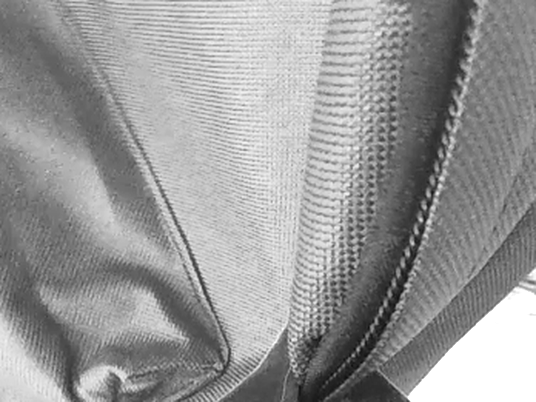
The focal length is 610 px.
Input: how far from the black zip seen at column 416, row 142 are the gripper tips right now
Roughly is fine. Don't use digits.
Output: Seven centimetres
